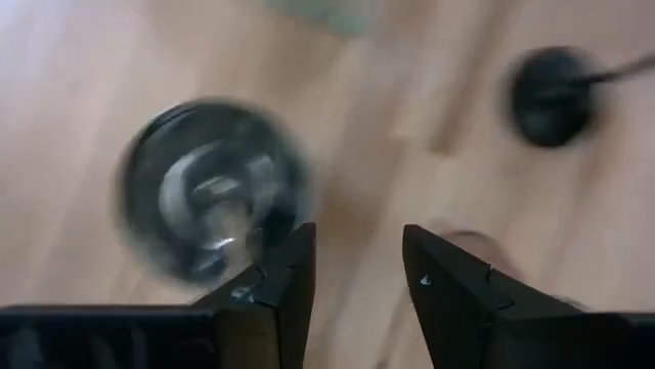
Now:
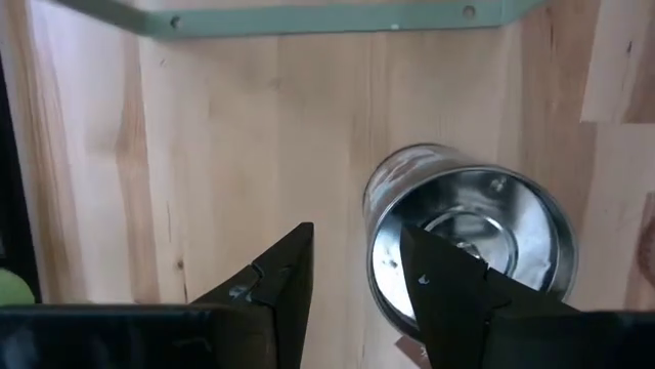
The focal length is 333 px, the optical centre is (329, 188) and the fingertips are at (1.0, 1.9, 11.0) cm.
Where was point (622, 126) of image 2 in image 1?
[427, 154]
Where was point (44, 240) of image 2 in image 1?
out of view
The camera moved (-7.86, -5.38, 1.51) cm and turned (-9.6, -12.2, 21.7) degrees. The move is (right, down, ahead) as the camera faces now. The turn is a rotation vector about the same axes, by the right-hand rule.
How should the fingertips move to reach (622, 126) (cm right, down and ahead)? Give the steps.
Match in image 1: (427, 154)
Lens distortion: small
Corrected for the turn = (427, 154) rotated by (9.6, 12.2, -21.7) degrees = (481, 38)
Shift in x = 481 - 622 = -141 px
Pixels from centre = 481 - 329 = 152 px
Depth = (focal length * move right - pixels from centre * move ahead) / shift = (333 * (-7.86) - 152 * 1.51) / (-141) = (-2617.38 - 229.52) / (-141) = -2846.9 / (-141) = 20.2 cm
Right of the camera ~ 18.1 cm
Down from the camera ~ -3.8 cm
From the fingertips = (right, down, depth) - fingertips = (18.1, -3.8, 20.2) - (1.0, 1.9, 11.0) = (17.1, -5.7, 9.2) cm
Is that point where the fingertips would close? no
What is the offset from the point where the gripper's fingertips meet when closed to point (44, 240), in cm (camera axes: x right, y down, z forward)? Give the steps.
Match in image 1: out of view, so can't triangulate
Depth ~ 24.2 cm
Right of the camera ~ -21.0 cm
Down from the camera ~ 3.8 cm
From the fingertips = (right, down, depth) - fingertips = (-21.0, 3.8, 24.2) - (1.0, 1.9, 11.0) = (-22.0, 1.9, 13.2) cm
Is that point where the fingertips would close? no
